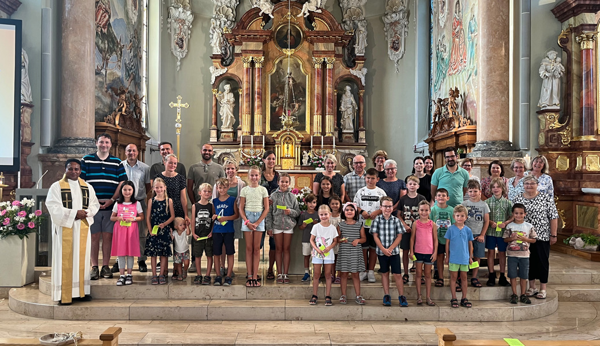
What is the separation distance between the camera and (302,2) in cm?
1603

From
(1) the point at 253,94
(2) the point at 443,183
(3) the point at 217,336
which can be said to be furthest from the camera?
(1) the point at 253,94

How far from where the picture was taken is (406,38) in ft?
53.0

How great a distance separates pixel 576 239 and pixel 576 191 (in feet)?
3.14

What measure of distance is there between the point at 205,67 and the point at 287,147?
167 inches

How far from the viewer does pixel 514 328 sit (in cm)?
543

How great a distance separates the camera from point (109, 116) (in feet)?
36.7

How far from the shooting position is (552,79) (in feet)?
30.8

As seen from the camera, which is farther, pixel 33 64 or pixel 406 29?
pixel 406 29

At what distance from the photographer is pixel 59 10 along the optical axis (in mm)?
9102

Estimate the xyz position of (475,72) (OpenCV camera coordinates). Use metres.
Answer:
(3.81, -2.17, 10.70)

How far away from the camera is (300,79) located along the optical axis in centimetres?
1602

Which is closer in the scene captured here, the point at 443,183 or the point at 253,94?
the point at 443,183

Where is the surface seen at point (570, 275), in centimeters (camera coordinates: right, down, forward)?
(389, 147, 709)

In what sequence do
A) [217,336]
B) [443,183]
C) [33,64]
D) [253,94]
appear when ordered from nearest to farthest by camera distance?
[217,336]
[443,183]
[33,64]
[253,94]

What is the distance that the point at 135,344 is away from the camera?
4770 millimetres

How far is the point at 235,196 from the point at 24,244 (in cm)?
297

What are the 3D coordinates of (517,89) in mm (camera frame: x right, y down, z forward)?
(4257, -1641, 9648)

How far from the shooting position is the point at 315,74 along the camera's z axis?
15750 millimetres

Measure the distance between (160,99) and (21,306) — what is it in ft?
35.0

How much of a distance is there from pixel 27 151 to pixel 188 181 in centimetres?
357

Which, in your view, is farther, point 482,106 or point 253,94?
point 253,94

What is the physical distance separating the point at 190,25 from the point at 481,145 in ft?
35.0
